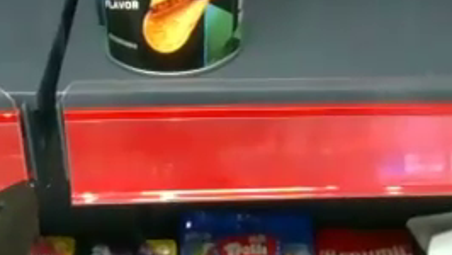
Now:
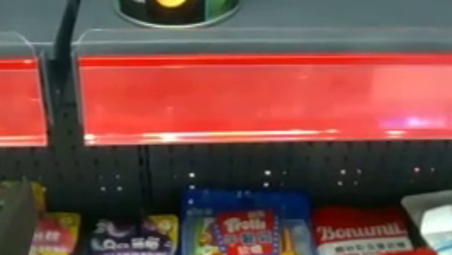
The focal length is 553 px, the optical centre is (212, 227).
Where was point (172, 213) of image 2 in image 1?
[170, 237]
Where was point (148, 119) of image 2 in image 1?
[139, 176]
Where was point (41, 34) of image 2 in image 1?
[24, 80]
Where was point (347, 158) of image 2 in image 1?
hidden
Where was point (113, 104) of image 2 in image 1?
[101, 160]
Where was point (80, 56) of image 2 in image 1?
[66, 110]
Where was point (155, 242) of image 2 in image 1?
out of view
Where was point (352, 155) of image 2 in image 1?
hidden
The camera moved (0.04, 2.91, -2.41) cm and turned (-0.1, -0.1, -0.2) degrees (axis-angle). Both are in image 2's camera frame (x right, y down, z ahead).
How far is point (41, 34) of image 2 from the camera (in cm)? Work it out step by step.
Match in image 1: (24, 80)
Lens distortion: small
Without the rotation = (24, 80) rotated by (0.1, 0.1, 0.2) degrees = (26, 78)
Parallax in y = 78 - 34 = 44 px
Pixels from centre = 78 - 227 = -149 px
Depth = (focal length × move down - pixels from centre × move ahead) / parallax = (553 × 2.91 - (-149) × (-2.41)) / 44 = (1609.23 - 359.09) / 44 = 1250.14 / 44 = 28.4 cm
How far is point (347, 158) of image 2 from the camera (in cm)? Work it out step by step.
Match in image 1: hidden, so can't triangulate
Depth by eye ≈ 72.6 cm
